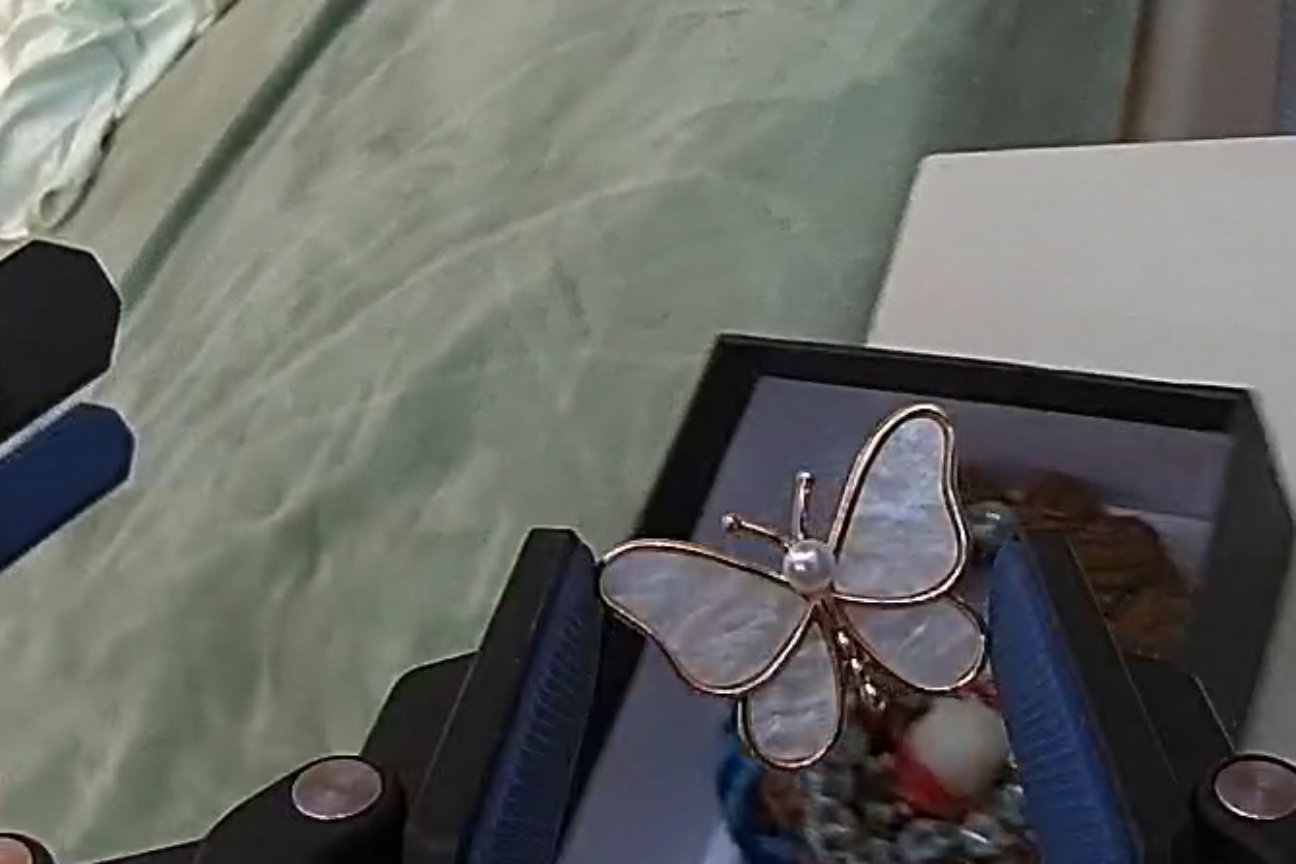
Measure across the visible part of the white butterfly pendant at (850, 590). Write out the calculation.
Real span: about 3.4 cm
Endpoints: (679, 673), (965, 535)
Span in pixels = sqrt((965 - 679)^2 + (673 - 535)^2) = 318 px
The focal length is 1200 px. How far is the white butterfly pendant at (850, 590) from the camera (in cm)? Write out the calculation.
Depth = focal length * real span / span in pixels = 1200 * 3.4 / 318 = 12.8 cm
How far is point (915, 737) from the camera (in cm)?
19.6
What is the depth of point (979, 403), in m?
0.204
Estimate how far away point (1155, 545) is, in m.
0.202
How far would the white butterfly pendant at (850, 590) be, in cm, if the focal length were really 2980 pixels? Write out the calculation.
Depth = focal length * real span / span in pixels = 2980 * 3.4 / 318 = 31.9 cm
